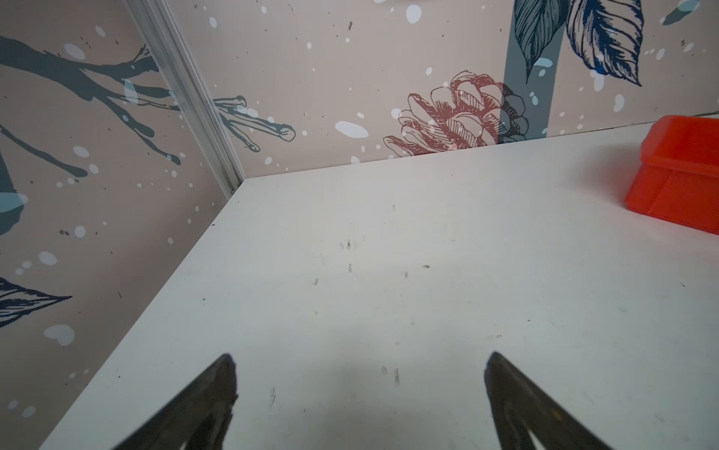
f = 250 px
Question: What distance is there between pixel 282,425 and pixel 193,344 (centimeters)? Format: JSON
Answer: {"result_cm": 12.7}

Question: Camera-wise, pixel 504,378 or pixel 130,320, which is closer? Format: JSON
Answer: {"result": "pixel 504,378"}

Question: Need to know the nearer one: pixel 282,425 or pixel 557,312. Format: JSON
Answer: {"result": "pixel 282,425"}

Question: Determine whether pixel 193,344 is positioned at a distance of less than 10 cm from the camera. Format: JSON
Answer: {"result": false}

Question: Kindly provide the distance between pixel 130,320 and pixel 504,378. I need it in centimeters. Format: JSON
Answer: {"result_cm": 44.4}

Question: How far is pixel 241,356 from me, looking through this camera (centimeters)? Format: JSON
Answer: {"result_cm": 22.9}

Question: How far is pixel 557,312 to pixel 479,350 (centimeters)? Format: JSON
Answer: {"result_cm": 7.6}

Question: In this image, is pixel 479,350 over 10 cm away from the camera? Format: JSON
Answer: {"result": true}

